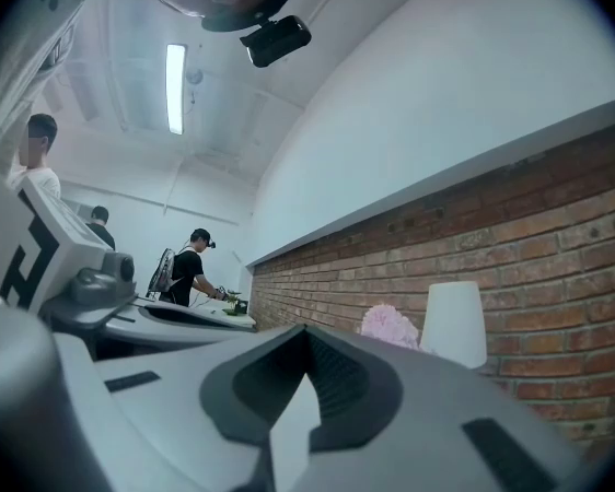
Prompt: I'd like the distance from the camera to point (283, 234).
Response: Approximately 1.25 m.

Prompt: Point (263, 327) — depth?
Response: The camera is 1.66 m from point (263, 327).

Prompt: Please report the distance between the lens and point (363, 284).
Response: I'd say 0.69 m.

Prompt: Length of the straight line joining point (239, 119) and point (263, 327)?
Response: About 2.60 m, straight-line.

